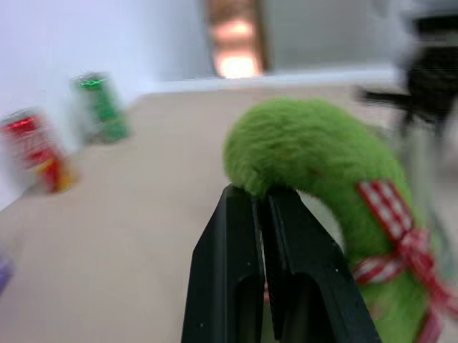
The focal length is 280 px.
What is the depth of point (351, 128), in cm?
7.9
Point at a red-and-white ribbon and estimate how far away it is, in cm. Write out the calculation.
Position in the image: (411, 255)
Edges: (367, 283), (429, 239)
Size in pixels = √((429 − 367)² + (283 − 239)²) = 76 px
Actual size ≈ 2.0 cm
Distance from the camera = focal length × actual size ÷ size in pixels = 280 × 2.0 ÷ 76 = 7.4 cm
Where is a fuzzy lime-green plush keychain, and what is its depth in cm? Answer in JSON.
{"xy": [309, 146], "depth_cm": 7.4}
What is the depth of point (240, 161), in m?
0.081
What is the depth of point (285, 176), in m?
0.077
